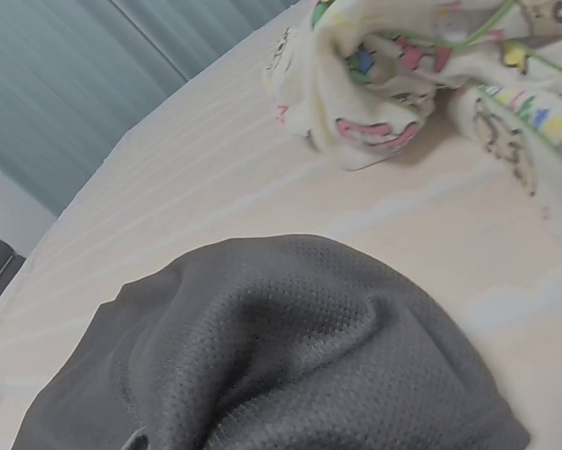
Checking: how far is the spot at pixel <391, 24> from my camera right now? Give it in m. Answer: 0.146 m
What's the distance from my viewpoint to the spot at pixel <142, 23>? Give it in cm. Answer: 137.1 cm
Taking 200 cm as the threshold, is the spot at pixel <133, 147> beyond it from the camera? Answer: No
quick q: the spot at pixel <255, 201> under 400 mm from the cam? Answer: Yes
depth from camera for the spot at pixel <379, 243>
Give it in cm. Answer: 17.1 cm
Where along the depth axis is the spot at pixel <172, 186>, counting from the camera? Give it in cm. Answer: 42.2 cm
